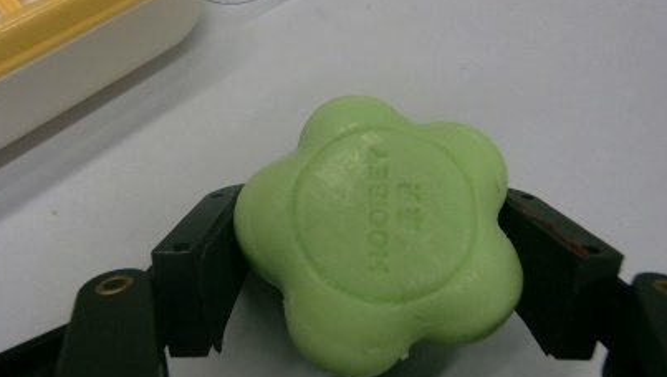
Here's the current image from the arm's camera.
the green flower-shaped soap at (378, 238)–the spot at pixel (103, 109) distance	14.1 cm
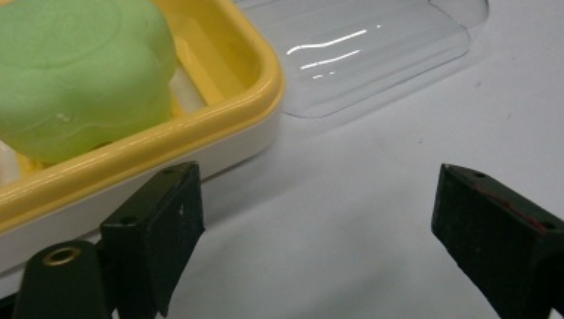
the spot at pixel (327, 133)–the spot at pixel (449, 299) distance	11.0 cm
